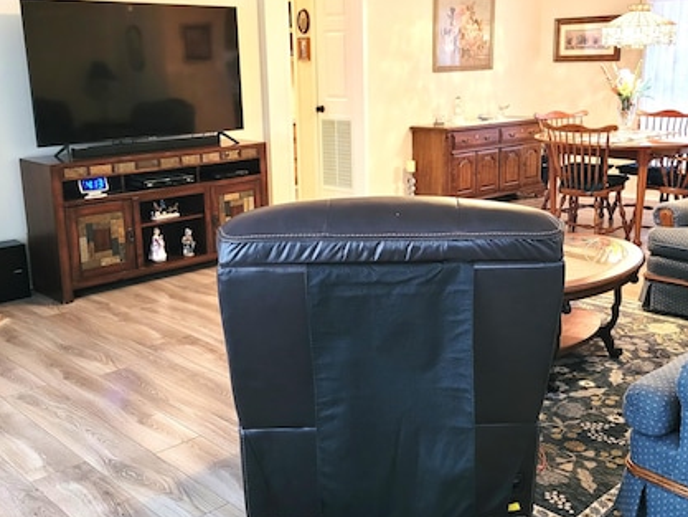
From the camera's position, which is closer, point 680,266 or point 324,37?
point 680,266

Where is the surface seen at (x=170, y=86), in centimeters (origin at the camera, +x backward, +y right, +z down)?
(-529, -118, -117)

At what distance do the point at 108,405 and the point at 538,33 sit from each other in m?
6.98

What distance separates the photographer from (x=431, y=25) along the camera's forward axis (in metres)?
7.44

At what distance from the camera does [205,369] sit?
372 centimetres

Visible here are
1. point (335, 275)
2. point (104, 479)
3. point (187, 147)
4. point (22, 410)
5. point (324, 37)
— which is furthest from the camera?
point (324, 37)

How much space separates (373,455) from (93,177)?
335 cm

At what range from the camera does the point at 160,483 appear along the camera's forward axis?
2.70m

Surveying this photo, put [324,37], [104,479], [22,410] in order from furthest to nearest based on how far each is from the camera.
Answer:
1. [324,37]
2. [22,410]
3. [104,479]

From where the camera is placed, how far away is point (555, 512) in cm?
240

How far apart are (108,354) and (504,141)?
5.00 metres

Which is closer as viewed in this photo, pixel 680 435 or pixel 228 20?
pixel 680 435

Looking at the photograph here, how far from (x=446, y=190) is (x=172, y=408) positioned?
4.54 metres

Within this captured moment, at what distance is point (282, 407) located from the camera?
207cm

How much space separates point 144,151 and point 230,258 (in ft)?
11.4

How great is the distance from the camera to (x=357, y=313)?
1949 mm

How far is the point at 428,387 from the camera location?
200cm

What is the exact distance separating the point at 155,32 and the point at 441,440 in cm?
398

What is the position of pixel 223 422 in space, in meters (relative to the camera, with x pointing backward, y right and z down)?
(-3.15, -0.49, 0.67)

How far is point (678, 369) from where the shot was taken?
7.75ft

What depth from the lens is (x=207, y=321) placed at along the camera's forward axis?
175 inches

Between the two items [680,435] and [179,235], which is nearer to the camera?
[680,435]

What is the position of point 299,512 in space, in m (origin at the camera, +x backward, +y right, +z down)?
(-2.23, -0.13, 0.74)
